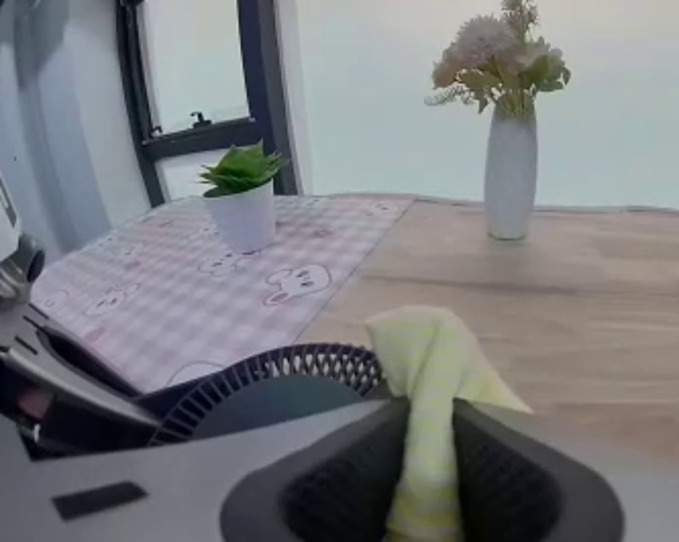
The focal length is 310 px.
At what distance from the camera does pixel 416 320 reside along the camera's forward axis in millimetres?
114

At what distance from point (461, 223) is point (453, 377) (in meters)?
0.422

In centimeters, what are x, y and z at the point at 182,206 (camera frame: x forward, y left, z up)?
(85.9, 44.6, 17.1)

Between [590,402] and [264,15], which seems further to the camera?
[264,15]

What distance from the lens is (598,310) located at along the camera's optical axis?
235 millimetres

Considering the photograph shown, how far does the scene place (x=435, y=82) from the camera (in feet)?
1.167

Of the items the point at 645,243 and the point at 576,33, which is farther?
the point at 576,33

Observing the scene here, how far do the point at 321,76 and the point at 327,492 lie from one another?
3.926 ft

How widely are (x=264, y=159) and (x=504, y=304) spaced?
1.322 feet

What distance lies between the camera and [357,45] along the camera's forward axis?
88.5 centimetres

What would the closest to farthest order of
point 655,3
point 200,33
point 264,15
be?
point 655,3, point 264,15, point 200,33

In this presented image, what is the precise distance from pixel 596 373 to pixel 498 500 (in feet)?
0.631

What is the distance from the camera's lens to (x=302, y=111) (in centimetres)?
110.9

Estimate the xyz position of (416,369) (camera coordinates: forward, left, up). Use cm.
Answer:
(10.9, -2.7, -3.7)

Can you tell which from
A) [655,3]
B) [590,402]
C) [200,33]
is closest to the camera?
[590,402]

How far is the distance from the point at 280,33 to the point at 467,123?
758 mm

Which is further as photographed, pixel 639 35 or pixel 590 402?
pixel 639 35

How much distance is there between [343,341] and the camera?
0.290 metres

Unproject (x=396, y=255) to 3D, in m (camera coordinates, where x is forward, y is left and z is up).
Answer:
(0.414, -0.076, 0.021)

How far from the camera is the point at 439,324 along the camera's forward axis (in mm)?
109

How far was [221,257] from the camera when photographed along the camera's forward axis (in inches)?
20.00

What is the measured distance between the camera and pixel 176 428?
0.143m

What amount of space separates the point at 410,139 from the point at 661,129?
2.679 ft
